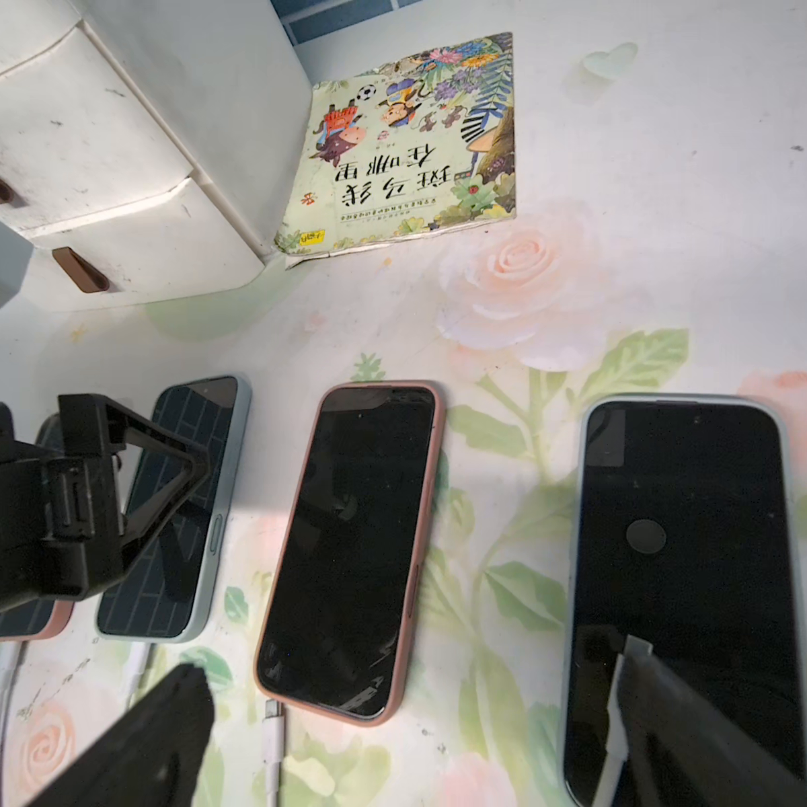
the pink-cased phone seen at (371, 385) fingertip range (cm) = 17.3
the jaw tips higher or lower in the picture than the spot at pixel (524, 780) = higher
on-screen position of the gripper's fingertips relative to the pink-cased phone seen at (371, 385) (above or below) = below
